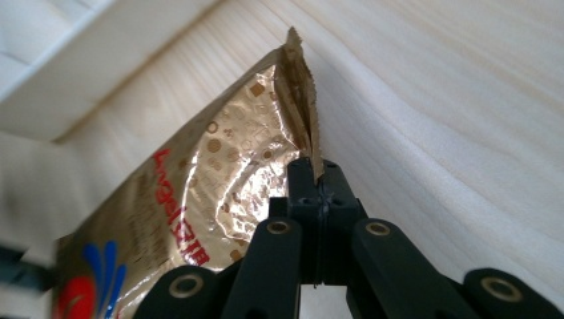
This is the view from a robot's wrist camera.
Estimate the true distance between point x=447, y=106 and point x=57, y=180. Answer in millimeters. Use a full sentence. The straight-line distance between point x=447, y=106 and point x=57, y=180 is 253 millimeters.
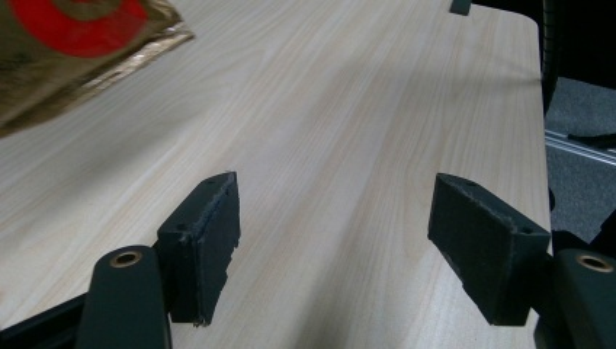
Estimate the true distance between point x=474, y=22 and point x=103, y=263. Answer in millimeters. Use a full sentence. The straight-line distance between point x=474, y=22 and point x=103, y=263 is 398 millimeters.
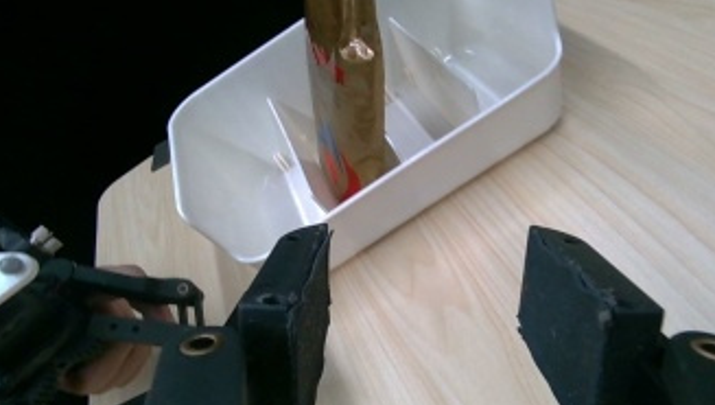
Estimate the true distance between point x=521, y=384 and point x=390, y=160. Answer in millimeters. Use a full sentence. The straight-line distance between point x=521, y=384 and point x=390, y=160 is 144 millimeters.
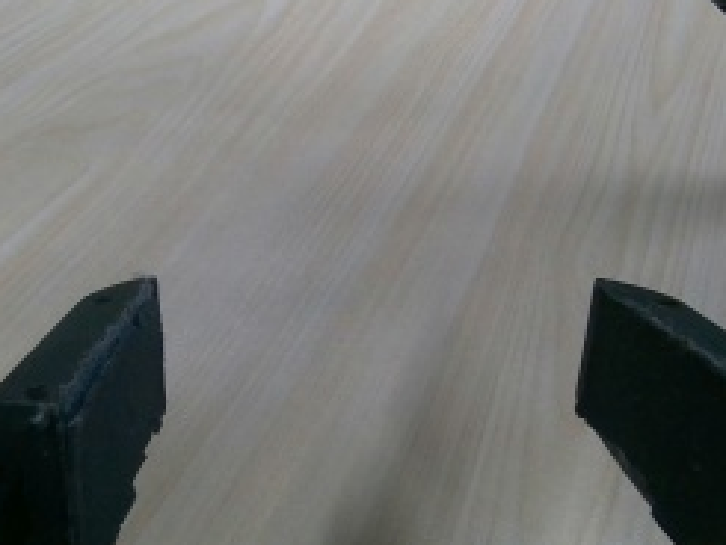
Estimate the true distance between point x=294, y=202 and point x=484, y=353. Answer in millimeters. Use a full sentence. The straight-line distance between point x=294, y=202 and point x=484, y=353 is 75 millimeters.
